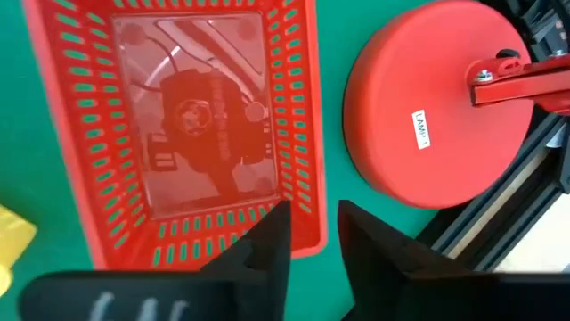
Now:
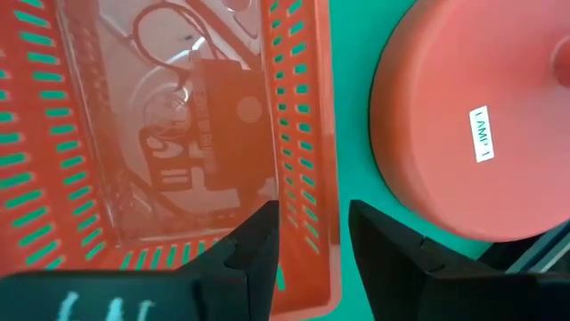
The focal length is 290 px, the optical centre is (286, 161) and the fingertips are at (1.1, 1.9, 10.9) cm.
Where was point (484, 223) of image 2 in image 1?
[427, 194]
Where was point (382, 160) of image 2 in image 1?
[352, 147]
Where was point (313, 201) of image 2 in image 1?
[306, 175]
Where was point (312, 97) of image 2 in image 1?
[306, 103]
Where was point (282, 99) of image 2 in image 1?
[281, 104]
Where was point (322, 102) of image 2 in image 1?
[314, 103]
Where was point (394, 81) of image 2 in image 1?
[361, 90]
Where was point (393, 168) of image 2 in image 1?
[360, 155]
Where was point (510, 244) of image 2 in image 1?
[449, 212]
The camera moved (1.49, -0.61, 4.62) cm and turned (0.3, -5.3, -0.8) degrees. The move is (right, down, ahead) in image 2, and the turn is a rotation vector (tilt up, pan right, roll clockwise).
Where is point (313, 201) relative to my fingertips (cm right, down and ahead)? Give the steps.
Same point in image 1: (306, 175)
Lens distortion: small
Without the rotation = (306, 175) rotated by (-0.3, 5.3, 0.8) degrees = (333, 177)
Parallax in y = 177 - 201 = -24 px
Pixels from centre = 177 - 161 = 16 px
Depth = (focal length * move down - pixels from centre * move ahead) / parallax = (290 * (-0.61) - 16 * 4.62) / (-24) = (-176.9 - 73.92) / (-24) = -250.82 / (-24) = 10.5 cm
Right of the camera = (x - centre x) * depth / focal length = (313 - 286) * 10.5 / 290 = 1.0 cm
Down from the camera = (y - centre y) * depth / focal length = (201 - 161) * 10.5 / 290 = 1.4 cm
Offset = (right, down, depth) - fingertips = (1.0, 1.4, 10.5) - (1.1, 1.9, 10.9) = (-0.1, -0.5, -0.4) cm
Between the fingers? yes
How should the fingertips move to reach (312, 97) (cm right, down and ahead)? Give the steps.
Same point in image 1: (306, 103)
Lens distortion: small
Without the rotation = (306, 103) rotated by (-0.3, 5.3, 0.8) degrees = (334, 104)
Parallax in x = 334 - 312 = 22 px
Pixels from centre = 334 - 286 = 48 px
Depth = (focal length * move right - pixels from centre * move ahead) / parallax = (290 * 1.49 - 48 * 4.62) / 22 = (432.1 - 221.76) / 22 = 210.34 / 22 = 9.6 cm
Right of the camera = (x - centre x) * depth / focal length = (312 - 286) * 9.6 / 290 = 0.9 cm
Down from the camera = (y - centre y) * depth / focal length = (97 - 161) * 9.6 / 290 = -2.1 cm
Offset = (right, down, depth) - fingertips = (0.9, -2.1, 9.6) - (1.1, 1.9, 10.9) = (-0.2, -4.0, -1.3) cm
Between the fingers? no
